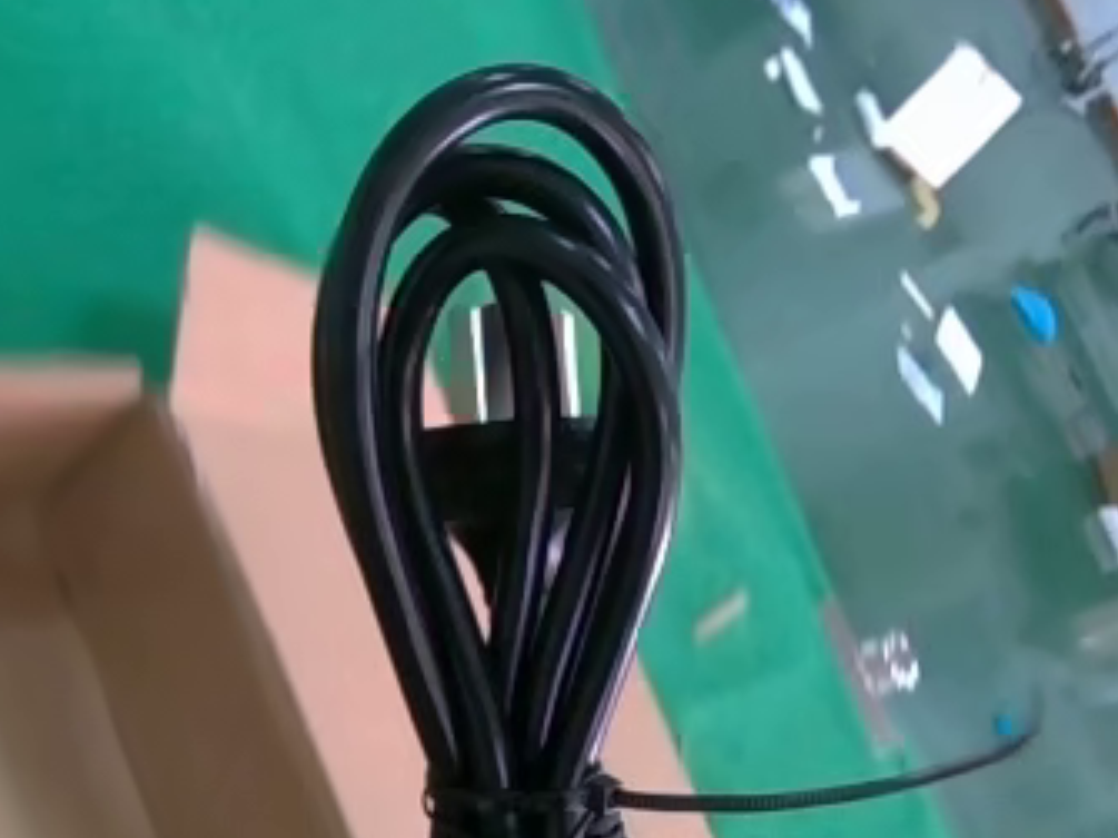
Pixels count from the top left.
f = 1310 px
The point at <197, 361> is 49 millimeters above the table.
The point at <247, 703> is 43 millimeters above the table.
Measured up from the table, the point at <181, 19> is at 0 millimeters.
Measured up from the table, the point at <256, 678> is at 47 millimeters.
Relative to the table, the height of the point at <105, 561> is 18 millimeters.
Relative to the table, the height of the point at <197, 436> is 51 millimeters.
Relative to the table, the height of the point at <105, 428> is 37 millimeters.
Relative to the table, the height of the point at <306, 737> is 52 millimeters.
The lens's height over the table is 266 millimeters.
